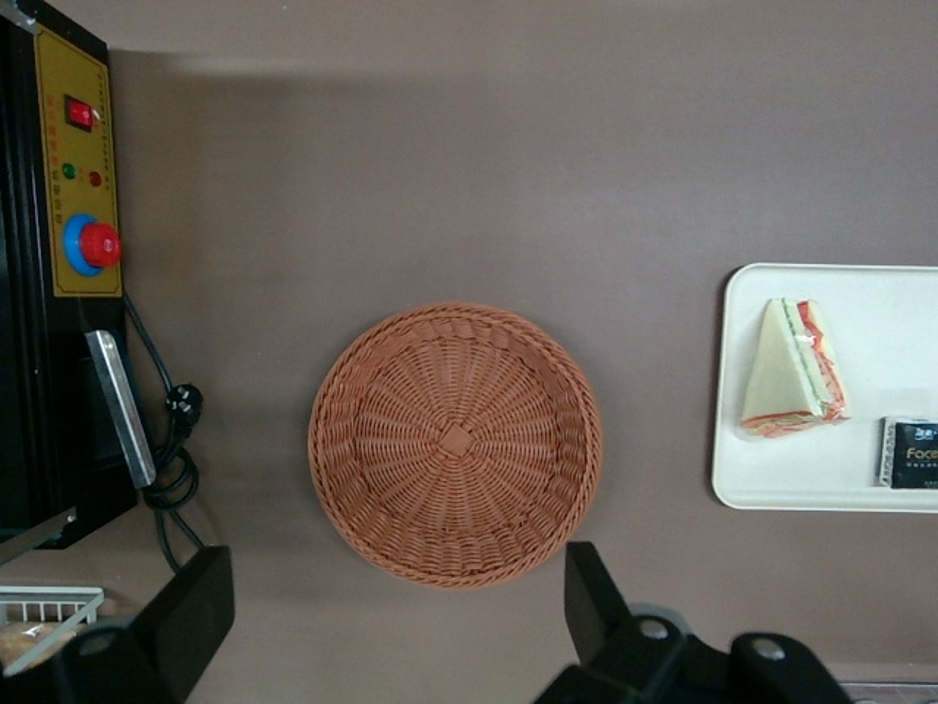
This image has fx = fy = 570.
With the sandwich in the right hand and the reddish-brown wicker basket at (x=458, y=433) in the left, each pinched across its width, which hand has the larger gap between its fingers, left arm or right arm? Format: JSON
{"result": "left arm"}
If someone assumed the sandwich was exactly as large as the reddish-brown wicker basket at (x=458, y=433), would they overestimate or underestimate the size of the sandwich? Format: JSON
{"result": "overestimate"}
